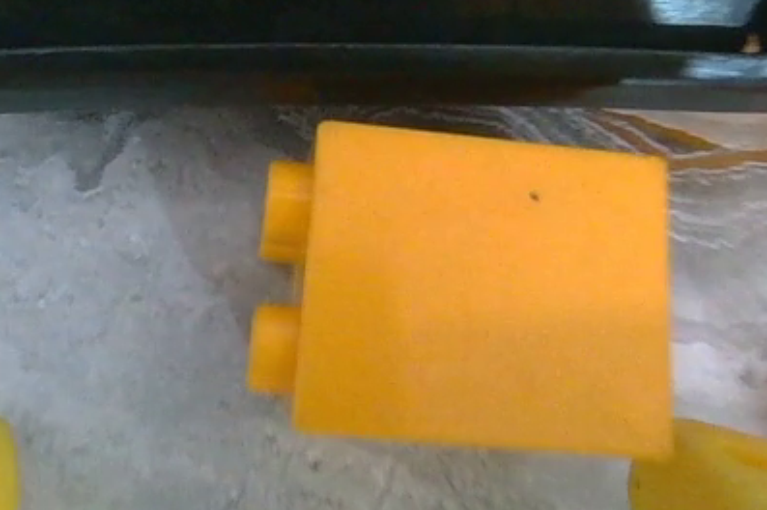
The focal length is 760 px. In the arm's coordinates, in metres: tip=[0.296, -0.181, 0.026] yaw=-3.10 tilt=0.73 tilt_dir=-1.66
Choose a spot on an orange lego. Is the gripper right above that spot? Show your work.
Orange lego: at (482, 306)
Where the gripper would land: (315, 455)
Gap right in the picture ~ 0.014 m
Gap up in the picture ~ 0.016 m
Picture right, in the arm's axes = (cos(yaw), sin(yaw)) = (cos(-3.10), sin(-3.10)) = (-0.999, -0.042)
Picture up, in the arm's axes = (-sin(yaw), cos(yaw)) = (0.042, -0.999)
Move = gap right * picture right + gap up * picture up = 0.014 * (-0.999, -0.042) + 0.016 * (0.042, -0.999) = (-0.013, -0.017) m
Goal = tip + move = (0.296, -0.181) + (-0.013, -0.017) = (0.283, -0.198) m
Length of the move = sqrt((-0.013)**2 + (-0.017)**2) = 0.021 m
Lined up (within 0.02 m)? 0.021 >= 0.02, so no
